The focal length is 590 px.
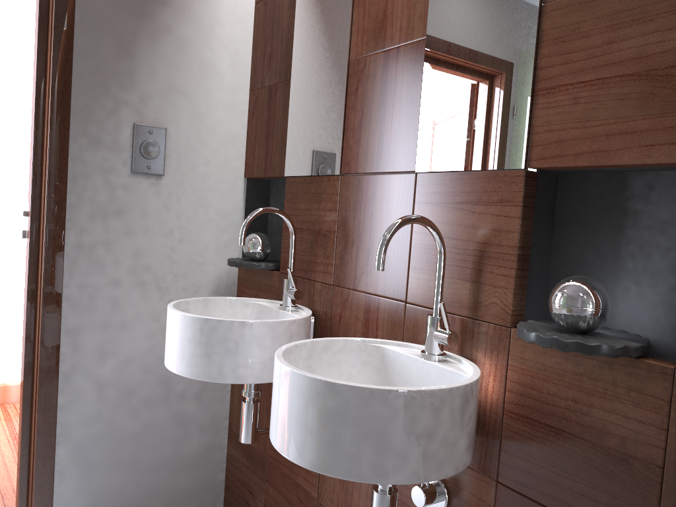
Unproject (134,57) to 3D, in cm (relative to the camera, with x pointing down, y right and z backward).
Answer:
(-64, -67, -192)

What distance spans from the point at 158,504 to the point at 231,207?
1.10 m

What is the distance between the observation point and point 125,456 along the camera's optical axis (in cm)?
203

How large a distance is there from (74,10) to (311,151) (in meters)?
0.85

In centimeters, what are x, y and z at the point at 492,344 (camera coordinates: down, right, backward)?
(19, 32, -121)

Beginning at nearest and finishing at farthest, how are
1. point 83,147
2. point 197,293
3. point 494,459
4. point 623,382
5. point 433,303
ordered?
point 623,382
point 494,459
point 433,303
point 83,147
point 197,293

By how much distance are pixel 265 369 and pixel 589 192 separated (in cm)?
89

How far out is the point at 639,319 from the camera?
1.08 m

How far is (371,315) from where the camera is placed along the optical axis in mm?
1544

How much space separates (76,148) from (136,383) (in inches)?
31.9

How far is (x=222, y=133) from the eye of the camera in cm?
212

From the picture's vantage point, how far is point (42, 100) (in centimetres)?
185

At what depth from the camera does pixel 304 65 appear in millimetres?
1843

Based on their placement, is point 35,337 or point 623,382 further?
point 35,337

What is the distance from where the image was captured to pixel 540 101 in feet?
3.72

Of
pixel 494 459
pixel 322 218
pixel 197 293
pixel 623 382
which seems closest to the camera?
pixel 623 382

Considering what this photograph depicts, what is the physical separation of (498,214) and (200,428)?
1475 mm

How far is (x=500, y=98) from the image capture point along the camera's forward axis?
1207mm

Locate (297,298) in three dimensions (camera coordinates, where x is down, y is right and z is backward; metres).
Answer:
(0.14, -0.12, -1.75)

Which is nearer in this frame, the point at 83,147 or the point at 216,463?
the point at 83,147

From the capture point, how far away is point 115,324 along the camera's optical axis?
6.45 ft

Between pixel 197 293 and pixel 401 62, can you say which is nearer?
pixel 401 62

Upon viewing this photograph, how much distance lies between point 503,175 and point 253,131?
1.16m
